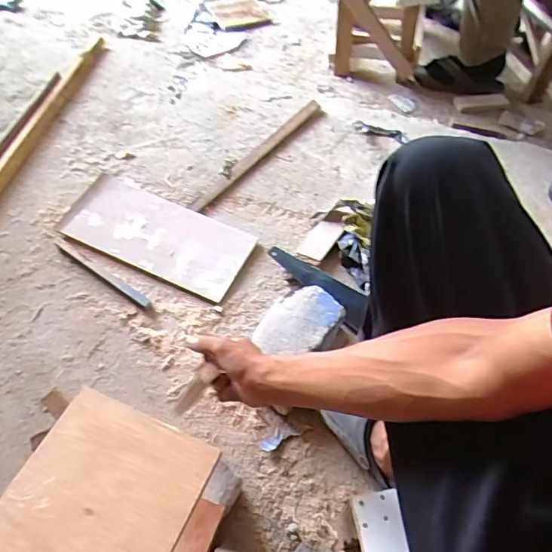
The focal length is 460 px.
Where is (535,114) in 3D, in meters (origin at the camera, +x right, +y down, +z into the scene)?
(0.777, -0.484, 1.389)

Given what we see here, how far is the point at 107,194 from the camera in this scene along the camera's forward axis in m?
1.03

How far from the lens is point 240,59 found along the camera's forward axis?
142.1cm

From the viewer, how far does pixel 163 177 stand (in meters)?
1.08

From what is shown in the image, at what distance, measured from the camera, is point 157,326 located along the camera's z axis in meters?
0.87

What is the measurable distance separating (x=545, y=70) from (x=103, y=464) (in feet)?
5.11

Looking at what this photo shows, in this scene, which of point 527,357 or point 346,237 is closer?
point 527,357

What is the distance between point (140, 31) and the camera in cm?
145.5

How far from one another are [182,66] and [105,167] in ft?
1.46

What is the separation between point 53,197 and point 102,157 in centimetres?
15.5

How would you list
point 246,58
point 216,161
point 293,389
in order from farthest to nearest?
point 246,58, point 216,161, point 293,389

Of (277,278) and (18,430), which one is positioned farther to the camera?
(277,278)

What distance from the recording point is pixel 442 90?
4.582ft

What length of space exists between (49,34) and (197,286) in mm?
983

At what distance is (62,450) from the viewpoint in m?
0.42

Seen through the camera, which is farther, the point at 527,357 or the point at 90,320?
the point at 90,320

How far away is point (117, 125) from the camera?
1.20 metres

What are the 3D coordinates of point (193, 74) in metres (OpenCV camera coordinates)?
(-0.234, -0.572, 1.317)

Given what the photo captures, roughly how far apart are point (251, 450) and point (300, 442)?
8.1cm

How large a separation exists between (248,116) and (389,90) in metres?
0.49

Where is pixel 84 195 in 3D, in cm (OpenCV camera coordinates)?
(-42.6, -17.8, 103.1)

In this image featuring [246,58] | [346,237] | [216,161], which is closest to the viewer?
[346,237]

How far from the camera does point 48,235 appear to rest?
0.98 m
